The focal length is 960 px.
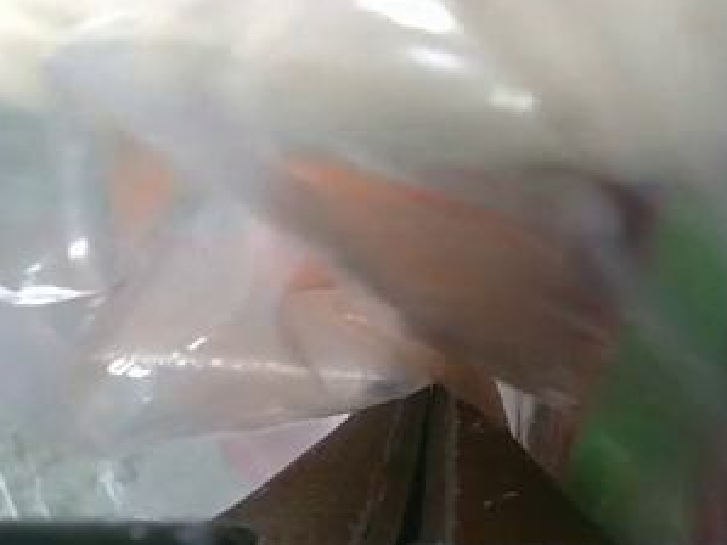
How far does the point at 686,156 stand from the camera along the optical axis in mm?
143

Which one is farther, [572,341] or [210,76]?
[210,76]

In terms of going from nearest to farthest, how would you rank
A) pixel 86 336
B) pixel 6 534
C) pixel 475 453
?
pixel 6 534 → pixel 475 453 → pixel 86 336

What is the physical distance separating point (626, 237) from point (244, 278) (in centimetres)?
7.1

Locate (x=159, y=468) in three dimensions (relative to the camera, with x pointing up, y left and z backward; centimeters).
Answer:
(-4.9, 5.1, -24.8)

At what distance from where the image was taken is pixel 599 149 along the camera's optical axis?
147 mm

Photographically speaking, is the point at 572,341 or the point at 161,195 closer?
the point at 572,341

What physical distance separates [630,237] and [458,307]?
2.9 centimetres

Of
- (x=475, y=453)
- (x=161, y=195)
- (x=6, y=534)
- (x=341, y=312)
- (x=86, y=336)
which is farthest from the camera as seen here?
(x=86, y=336)

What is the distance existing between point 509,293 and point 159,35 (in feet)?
0.245

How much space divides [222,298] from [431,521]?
10.7cm

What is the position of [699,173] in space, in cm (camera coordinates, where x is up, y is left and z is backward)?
(1.5, -5.2, -14.3)

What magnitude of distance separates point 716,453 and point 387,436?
0.067 m

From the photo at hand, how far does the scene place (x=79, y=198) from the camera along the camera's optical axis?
0.197 meters

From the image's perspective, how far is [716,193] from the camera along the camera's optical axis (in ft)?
0.470

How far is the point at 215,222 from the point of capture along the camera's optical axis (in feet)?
0.593

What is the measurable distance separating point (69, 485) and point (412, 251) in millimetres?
154

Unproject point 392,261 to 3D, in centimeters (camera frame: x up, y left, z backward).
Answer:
(0.2, -0.5, -15.3)

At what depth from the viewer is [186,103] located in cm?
16.8

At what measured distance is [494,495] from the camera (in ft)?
0.287

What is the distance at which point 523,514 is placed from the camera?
0.271ft

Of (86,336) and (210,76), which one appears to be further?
(86,336)

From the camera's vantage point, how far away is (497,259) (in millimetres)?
147
